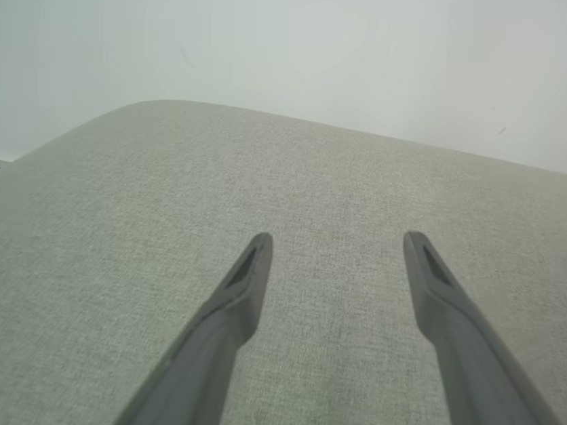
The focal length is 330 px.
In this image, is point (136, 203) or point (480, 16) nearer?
point (136, 203)

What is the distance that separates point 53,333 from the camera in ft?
0.610

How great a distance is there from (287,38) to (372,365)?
1.779 ft

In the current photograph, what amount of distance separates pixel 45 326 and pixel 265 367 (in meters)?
0.122

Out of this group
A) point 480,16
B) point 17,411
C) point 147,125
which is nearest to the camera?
point 17,411

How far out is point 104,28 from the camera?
624 mm

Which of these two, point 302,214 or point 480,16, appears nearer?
point 302,214

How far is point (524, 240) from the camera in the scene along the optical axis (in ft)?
0.811

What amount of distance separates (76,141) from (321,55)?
1.270ft

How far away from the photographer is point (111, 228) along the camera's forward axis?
24.7cm

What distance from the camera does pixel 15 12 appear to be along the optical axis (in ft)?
2.115

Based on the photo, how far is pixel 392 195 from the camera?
0.288 meters

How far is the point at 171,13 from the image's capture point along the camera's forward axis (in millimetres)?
584

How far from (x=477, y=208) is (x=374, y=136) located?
0.593 ft

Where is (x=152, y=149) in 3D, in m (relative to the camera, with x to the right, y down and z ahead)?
(-0.125, -0.060, 0.342)

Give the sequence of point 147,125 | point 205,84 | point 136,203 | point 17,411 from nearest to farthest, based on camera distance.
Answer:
point 17,411
point 136,203
point 147,125
point 205,84

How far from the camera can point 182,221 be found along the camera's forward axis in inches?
9.84

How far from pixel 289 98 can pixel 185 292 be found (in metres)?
0.489

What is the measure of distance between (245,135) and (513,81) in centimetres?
46.3

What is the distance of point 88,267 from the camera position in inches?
8.62

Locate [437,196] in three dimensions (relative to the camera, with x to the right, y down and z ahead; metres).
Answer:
(0.143, -0.016, 0.292)

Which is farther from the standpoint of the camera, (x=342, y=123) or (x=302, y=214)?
(x=342, y=123)

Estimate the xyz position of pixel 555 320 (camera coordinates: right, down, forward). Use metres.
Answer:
(0.178, 0.071, 0.186)
